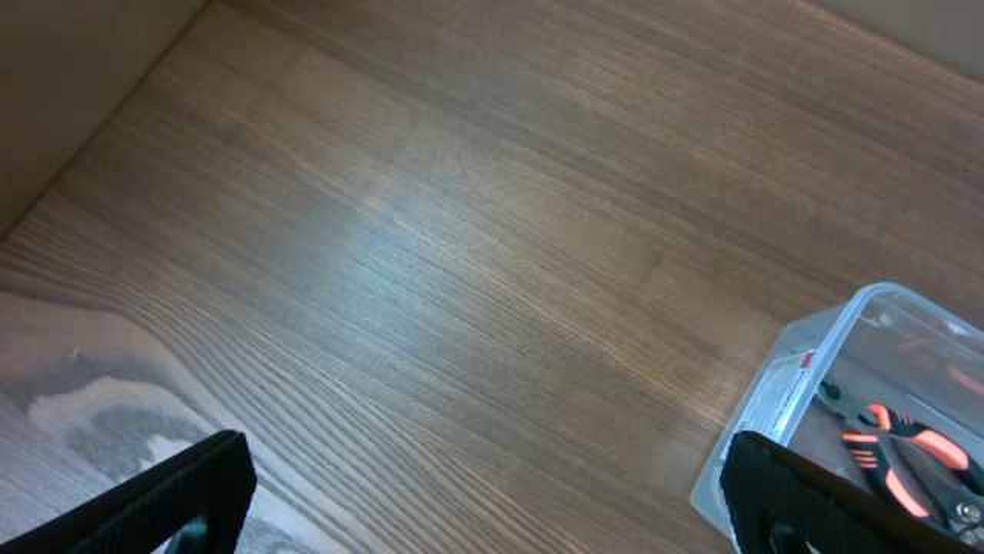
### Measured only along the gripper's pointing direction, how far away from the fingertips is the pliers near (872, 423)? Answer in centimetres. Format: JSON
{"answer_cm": 20.9}

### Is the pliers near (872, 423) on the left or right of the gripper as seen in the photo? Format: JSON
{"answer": "right"}

